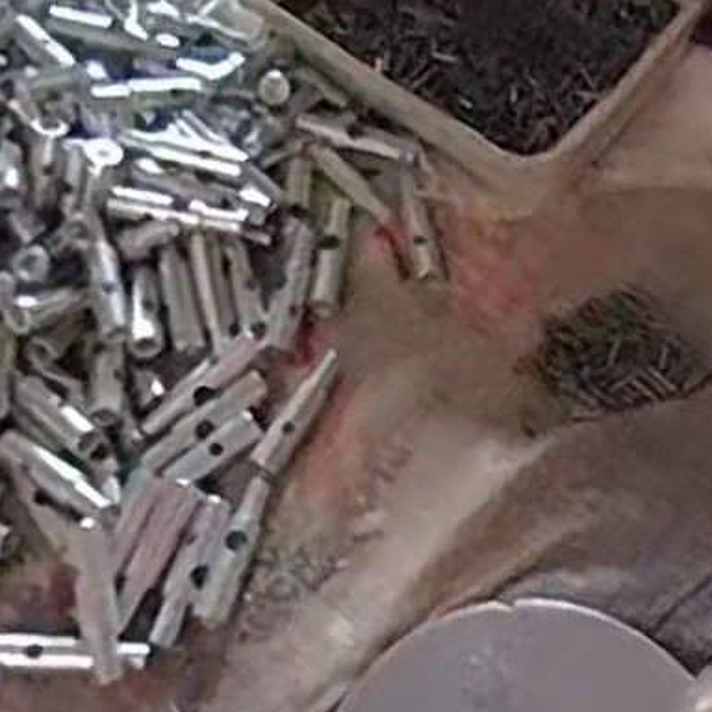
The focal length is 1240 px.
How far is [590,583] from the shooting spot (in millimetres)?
406

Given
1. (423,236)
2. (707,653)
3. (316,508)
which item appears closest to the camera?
(707,653)

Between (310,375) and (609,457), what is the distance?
110 mm

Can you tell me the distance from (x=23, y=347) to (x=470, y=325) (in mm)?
163

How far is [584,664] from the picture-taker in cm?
38.6

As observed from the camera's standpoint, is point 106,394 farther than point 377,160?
No

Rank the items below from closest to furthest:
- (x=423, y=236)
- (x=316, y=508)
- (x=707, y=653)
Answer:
1. (x=707, y=653)
2. (x=316, y=508)
3. (x=423, y=236)

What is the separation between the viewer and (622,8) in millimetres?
499

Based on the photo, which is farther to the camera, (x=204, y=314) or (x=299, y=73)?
(x=299, y=73)

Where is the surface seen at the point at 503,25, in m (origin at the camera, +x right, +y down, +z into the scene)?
(0.061, -0.139, 0.507)

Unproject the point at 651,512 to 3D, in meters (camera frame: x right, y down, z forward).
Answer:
(0.100, 0.053, 0.416)

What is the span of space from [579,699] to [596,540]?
2.18 inches

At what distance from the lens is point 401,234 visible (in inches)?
19.12

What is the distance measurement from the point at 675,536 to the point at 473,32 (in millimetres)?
227

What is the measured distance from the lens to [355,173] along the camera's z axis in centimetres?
50.6

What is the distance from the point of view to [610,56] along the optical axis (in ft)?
1.583

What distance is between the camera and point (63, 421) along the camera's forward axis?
442 mm

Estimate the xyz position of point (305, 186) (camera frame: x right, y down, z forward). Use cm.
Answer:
(-2.1, -7.0, 50.8)

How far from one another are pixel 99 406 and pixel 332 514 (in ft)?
0.301

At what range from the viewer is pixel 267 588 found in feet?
1.396

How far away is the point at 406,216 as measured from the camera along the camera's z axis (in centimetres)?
48.9

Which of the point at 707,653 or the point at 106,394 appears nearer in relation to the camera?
the point at 707,653

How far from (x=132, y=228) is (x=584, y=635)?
22.0cm
